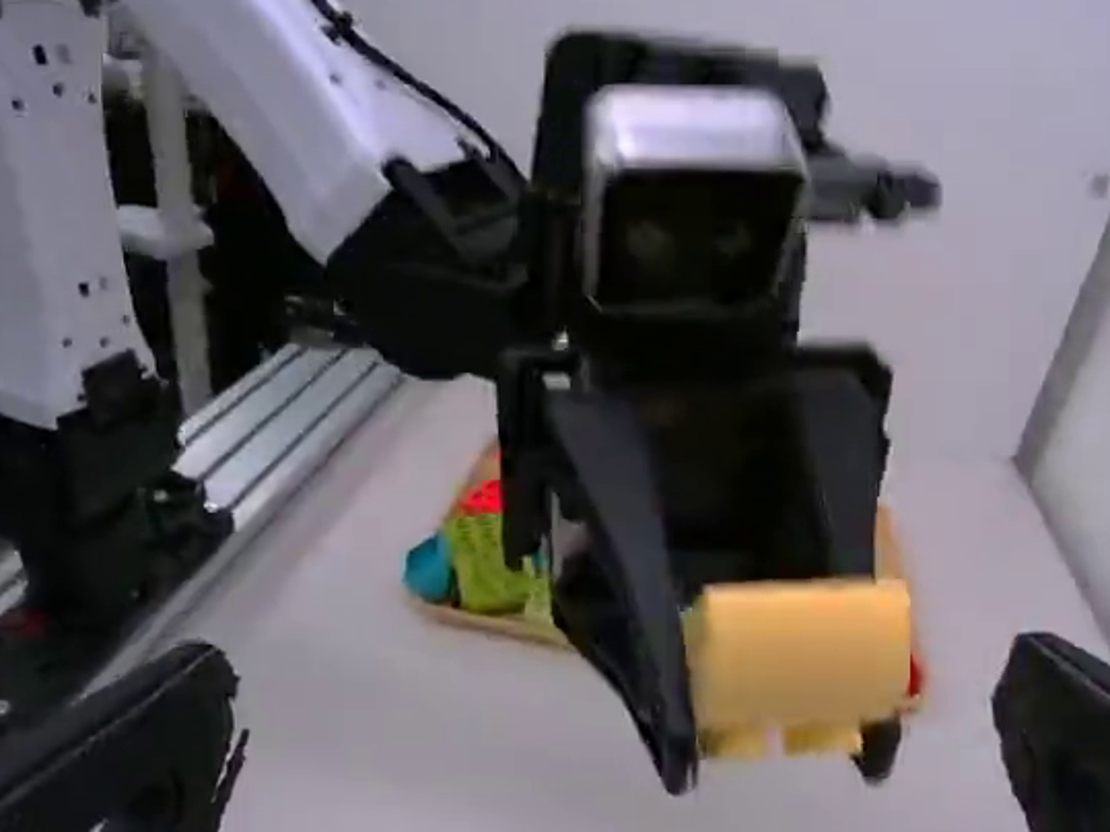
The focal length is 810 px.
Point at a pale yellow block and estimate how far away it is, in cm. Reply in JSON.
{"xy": [800, 653], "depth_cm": 12.0}
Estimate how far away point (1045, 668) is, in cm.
8.5
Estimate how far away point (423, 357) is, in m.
0.28
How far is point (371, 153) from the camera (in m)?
0.27
